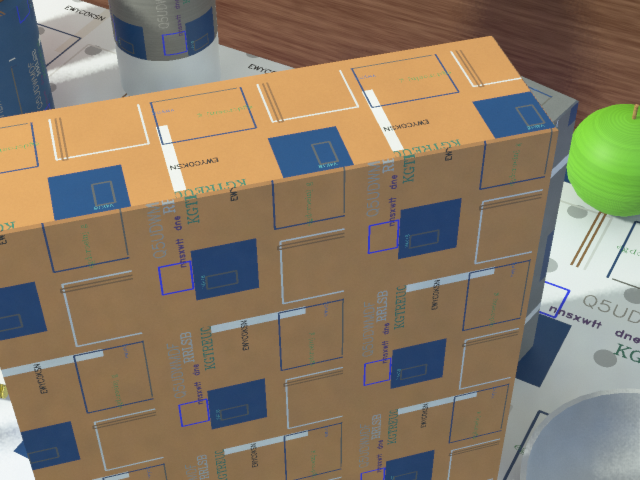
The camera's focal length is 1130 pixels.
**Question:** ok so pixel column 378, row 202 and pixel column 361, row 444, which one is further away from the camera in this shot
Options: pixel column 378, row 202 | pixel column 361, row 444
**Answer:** pixel column 361, row 444

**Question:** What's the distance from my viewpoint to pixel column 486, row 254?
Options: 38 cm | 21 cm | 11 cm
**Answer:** 38 cm

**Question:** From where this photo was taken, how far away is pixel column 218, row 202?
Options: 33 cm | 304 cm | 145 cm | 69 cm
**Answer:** 33 cm

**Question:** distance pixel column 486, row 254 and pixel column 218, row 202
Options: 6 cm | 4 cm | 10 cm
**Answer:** 10 cm

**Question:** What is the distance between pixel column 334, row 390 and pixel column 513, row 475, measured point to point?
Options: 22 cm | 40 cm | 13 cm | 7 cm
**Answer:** 22 cm

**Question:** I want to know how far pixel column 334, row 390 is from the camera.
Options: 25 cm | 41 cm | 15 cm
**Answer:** 41 cm

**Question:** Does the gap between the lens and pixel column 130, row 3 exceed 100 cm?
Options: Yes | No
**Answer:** No

